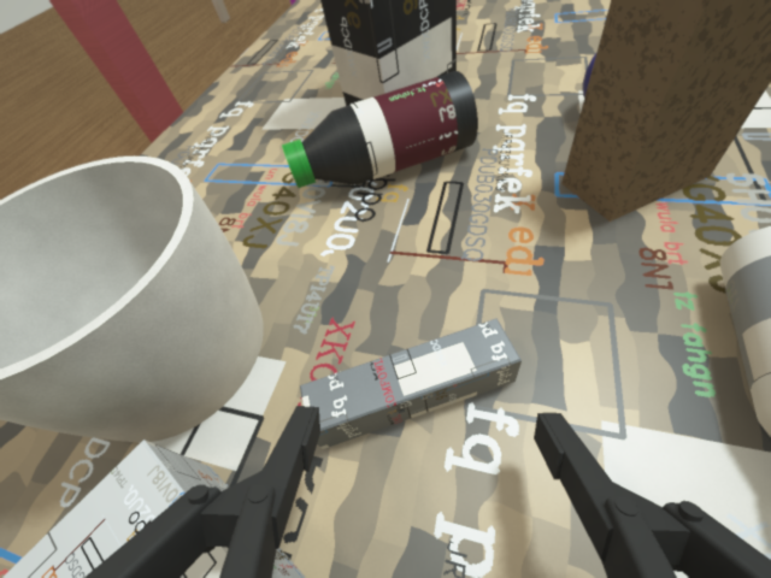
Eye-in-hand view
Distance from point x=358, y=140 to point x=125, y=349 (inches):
6.9
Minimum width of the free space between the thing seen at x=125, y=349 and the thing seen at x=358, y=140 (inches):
2.8
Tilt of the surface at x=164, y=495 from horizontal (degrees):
0
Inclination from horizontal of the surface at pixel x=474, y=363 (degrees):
0
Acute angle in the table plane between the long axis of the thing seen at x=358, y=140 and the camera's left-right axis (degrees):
18
